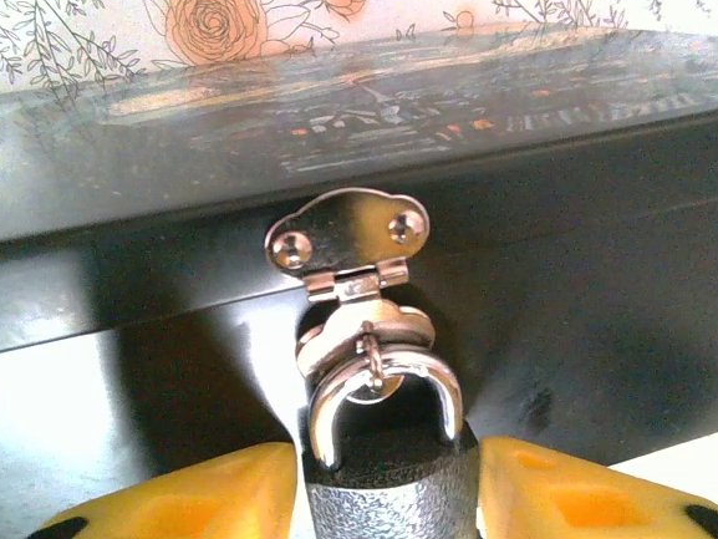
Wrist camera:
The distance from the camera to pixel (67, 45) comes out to 202 mm.
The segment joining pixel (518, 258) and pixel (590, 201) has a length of 15 mm.
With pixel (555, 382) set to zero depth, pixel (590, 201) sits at -20 mm.
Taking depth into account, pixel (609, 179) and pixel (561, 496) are 51 mm apart.
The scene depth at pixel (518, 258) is 84 mm.
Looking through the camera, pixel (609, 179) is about 80 mm away.
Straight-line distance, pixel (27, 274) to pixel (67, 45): 175 mm.
